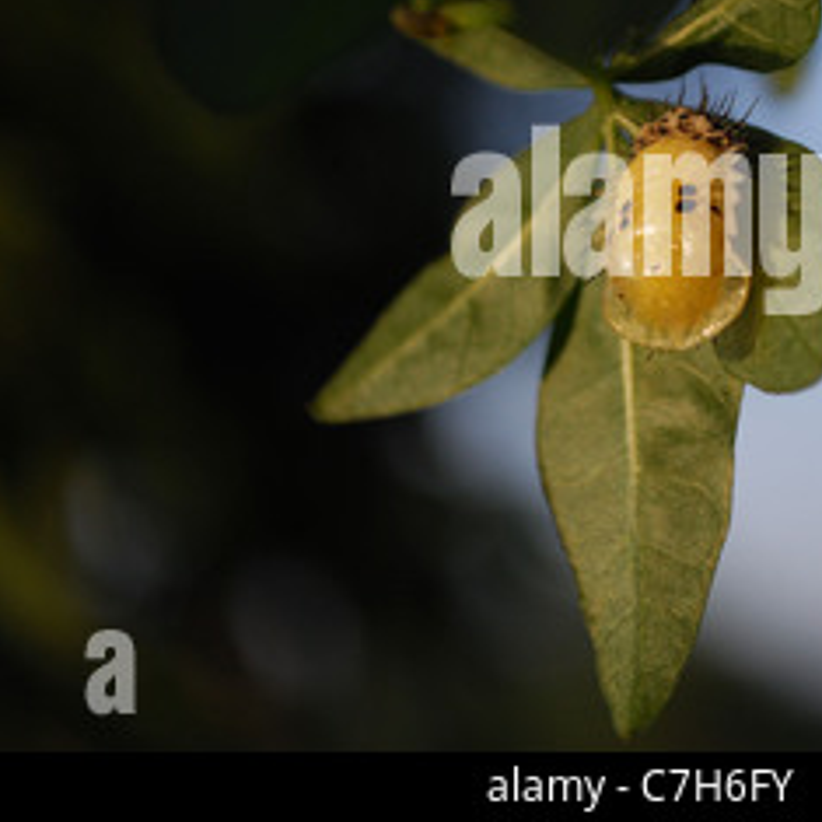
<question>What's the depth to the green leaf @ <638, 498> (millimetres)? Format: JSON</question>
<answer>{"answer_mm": 69}</answer>
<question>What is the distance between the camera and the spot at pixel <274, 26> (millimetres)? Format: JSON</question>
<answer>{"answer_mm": 58}</answer>
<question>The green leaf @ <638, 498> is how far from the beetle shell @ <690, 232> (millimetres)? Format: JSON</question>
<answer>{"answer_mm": 8}</answer>
